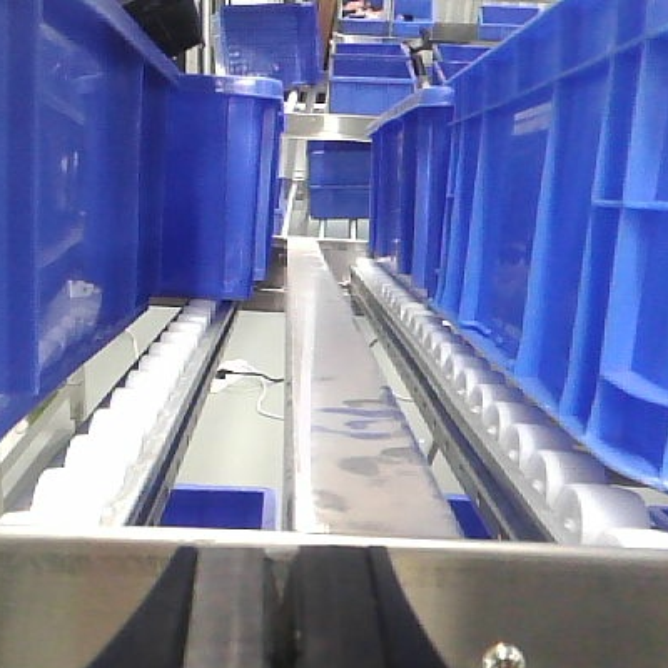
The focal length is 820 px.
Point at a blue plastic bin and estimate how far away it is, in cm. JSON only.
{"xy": [222, 137], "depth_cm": 61.8}
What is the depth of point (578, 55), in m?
0.31
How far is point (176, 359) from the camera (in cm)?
48.1
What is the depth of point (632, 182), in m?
0.25
